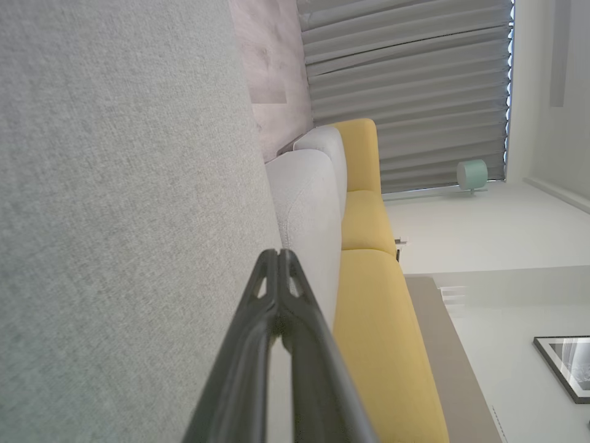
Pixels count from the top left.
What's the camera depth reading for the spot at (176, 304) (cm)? 16 centimetres.
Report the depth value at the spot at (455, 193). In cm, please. 332 centimetres.
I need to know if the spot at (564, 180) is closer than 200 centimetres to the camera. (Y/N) N.
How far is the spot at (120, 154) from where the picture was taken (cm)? 14 centimetres.
